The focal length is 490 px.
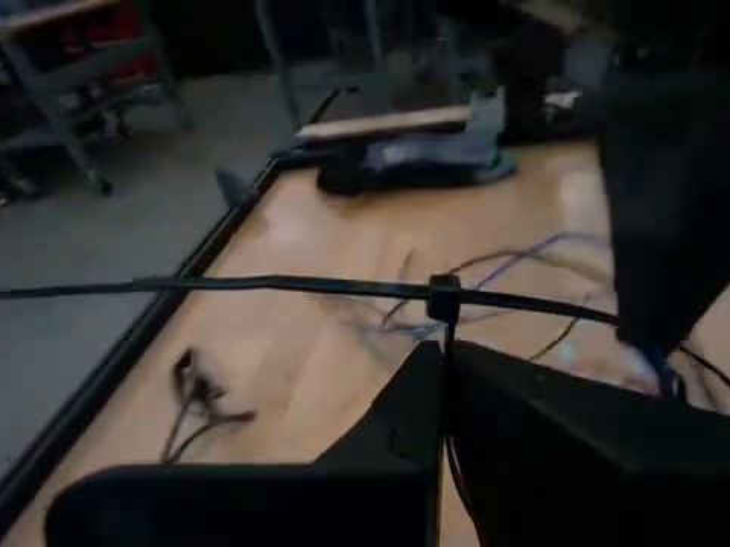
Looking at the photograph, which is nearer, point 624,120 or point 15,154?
point 624,120

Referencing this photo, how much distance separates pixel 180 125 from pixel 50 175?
0.973 m

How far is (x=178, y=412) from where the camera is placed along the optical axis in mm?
403

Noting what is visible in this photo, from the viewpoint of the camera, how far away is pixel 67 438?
0.400 metres

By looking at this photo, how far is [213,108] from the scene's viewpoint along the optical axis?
422.0 centimetres

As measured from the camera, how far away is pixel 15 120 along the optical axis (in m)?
3.275

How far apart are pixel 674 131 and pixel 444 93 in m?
3.232

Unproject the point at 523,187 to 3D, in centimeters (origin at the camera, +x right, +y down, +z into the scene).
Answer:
(18.6, -10.0, 56.3)

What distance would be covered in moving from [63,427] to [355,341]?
0.776 feet

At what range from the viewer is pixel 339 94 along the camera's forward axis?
12.096ft

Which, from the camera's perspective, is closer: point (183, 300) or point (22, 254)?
point (183, 300)

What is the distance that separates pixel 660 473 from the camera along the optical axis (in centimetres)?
3.9

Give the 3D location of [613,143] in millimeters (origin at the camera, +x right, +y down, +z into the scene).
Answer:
(79, -41, 151)

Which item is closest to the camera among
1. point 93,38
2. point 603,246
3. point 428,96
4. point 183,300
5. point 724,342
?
point 724,342

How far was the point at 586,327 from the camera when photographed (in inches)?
14.56

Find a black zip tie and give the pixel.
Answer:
[219, 284]

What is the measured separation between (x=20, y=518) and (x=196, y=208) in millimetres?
2499

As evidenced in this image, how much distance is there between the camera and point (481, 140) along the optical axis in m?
0.623
